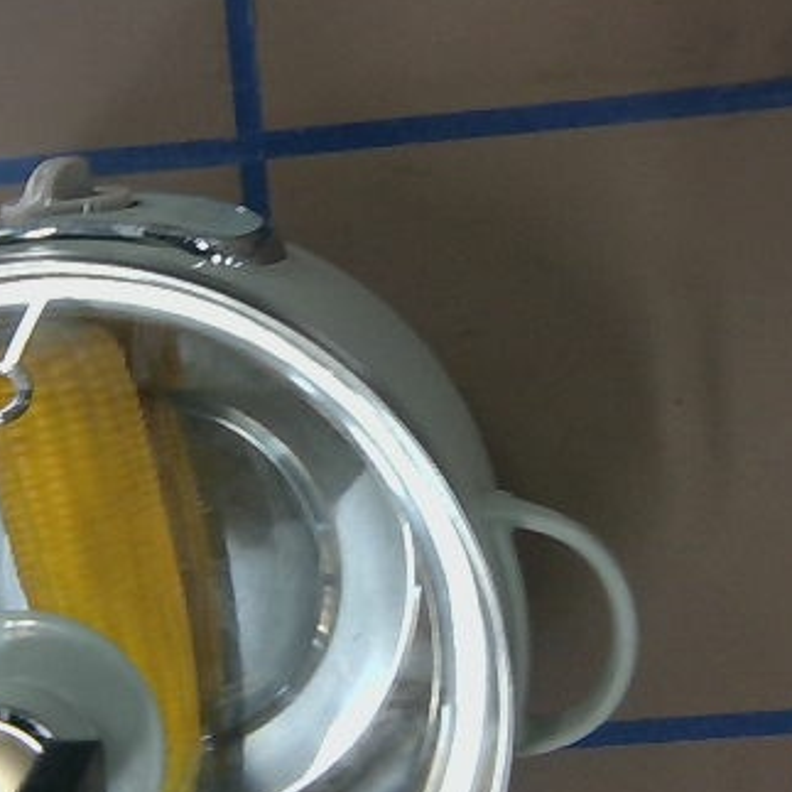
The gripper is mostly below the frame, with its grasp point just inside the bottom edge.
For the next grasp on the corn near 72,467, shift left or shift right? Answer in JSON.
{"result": "left"}
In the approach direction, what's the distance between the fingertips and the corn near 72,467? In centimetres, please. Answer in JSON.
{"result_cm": 17.4}
